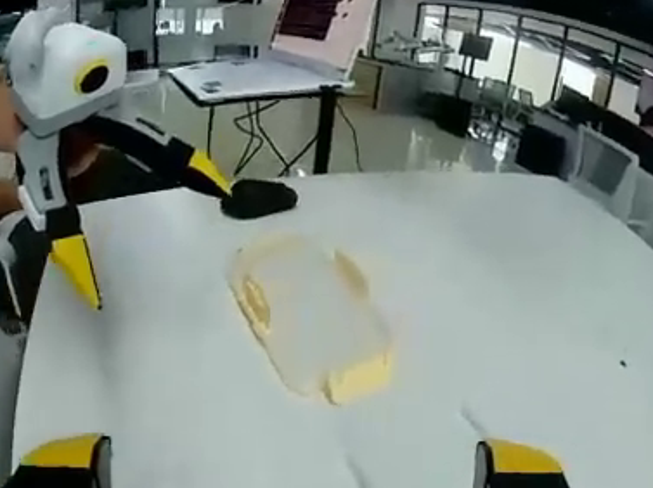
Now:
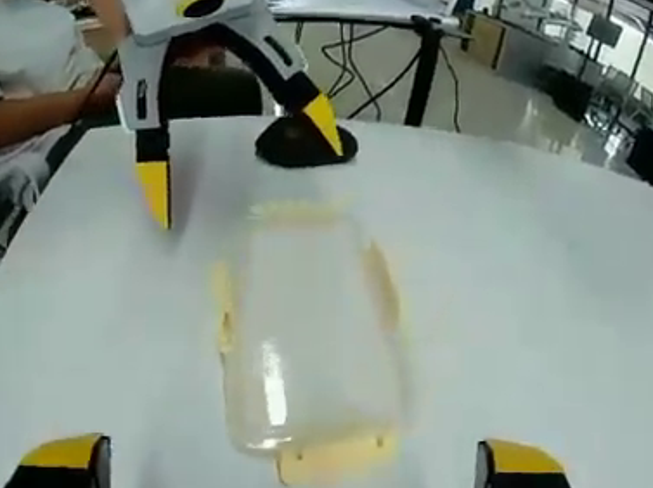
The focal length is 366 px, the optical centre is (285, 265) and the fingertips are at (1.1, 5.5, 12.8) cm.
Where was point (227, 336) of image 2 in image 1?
[265, 326]
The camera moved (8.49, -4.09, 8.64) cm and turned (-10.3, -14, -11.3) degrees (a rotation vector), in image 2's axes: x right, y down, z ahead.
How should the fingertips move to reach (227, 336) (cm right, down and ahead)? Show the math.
Match in image 1: (265, 326)
Lens distortion: small
Corrected for the turn = (265, 326) rotated by (10.3, 14, 11.3) degrees = (349, 264)
Parallax in x = 349 − 227 = 122 px
Pixels from centre = 349 − 285 = 64 px
Depth = (focal length × move right − pixels from centre × move ahead) / parallax = (366 × 8.49 − 64 × 8.64) / 122 = (3107.34 − 552.96) / 122 = 2554.38 / 122 = 20.9 cm
Right of the camera = (x − centre x) × depth / focal length = (227 − 285) × 20.9 / 366 = -3.3 cm
Down from the camera = (y − centre y) × depth / focal length = (336 − 265) × 20.9 / 366 = 4.1 cm
Offset = (right, down, depth) − fingertips = (-3.3, 4.1, 20.9) − (1.1, 5.5, 12.8) = (-4.4, -1.4, 8.1) cm
Would closing now pinch that exact spot? no
